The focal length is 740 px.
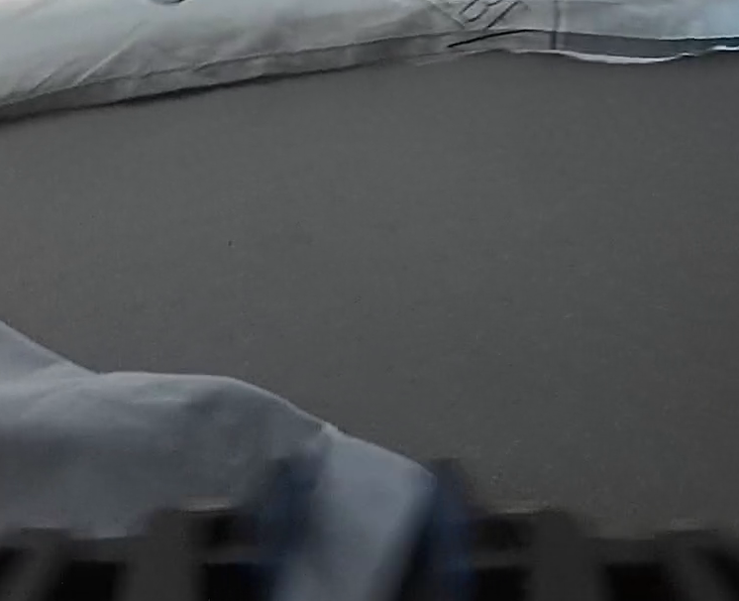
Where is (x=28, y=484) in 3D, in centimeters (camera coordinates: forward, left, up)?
(15.3, 7.7, -4.2)

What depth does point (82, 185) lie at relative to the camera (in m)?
0.284

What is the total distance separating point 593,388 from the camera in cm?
20.2

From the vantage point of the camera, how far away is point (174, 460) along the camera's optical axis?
0.156 meters

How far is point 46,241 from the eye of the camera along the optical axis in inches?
10.18

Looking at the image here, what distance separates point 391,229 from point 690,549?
185 millimetres

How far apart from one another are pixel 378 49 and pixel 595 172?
0.129 m

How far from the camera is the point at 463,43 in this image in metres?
0.349

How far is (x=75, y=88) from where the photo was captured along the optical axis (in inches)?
13.00

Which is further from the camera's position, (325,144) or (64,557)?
(325,144)

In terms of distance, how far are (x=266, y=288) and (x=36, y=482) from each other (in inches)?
4.09

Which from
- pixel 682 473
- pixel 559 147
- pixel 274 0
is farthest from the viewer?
pixel 274 0

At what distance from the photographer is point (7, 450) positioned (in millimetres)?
153

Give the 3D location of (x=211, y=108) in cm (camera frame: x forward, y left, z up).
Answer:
(32.2, 7.1, 8.6)

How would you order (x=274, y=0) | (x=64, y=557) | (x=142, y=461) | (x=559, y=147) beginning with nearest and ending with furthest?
(x=64, y=557), (x=142, y=461), (x=559, y=147), (x=274, y=0)

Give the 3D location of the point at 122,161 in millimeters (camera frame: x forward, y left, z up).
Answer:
(296, 104, 58)

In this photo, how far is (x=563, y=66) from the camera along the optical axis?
0.340m

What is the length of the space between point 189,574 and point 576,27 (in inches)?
13.60

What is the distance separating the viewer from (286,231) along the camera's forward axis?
0.841 feet

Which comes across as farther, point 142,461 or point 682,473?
point 682,473

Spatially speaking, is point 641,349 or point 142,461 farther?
point 641,349

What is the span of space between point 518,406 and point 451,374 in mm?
22

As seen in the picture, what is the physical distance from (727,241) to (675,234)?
2.1 cm
